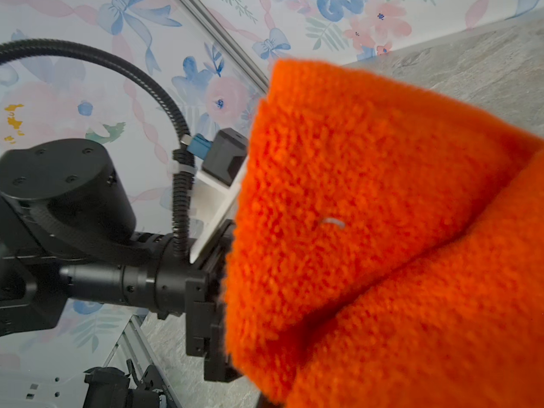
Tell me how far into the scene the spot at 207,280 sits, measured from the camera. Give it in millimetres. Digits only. 208
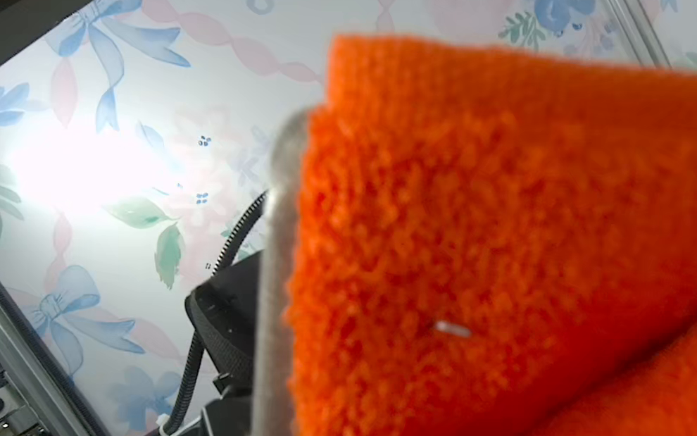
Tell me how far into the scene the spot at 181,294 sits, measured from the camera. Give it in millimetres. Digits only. 765
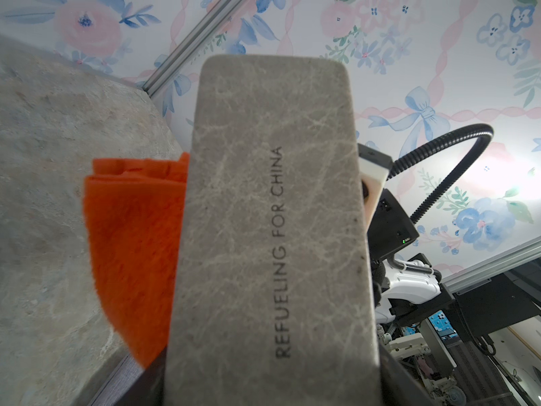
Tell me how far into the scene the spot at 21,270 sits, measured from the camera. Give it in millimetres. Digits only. 286
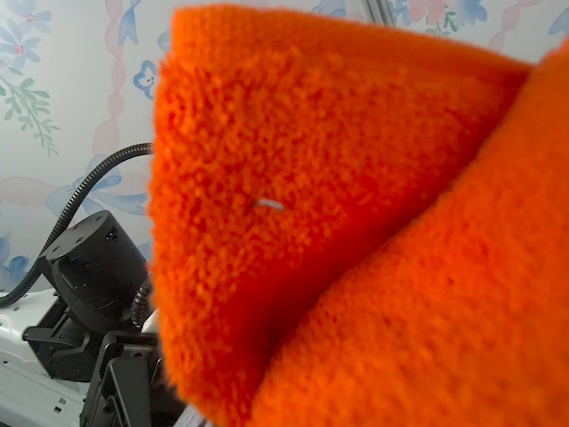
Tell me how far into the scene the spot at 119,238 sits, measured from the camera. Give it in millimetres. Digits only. 284
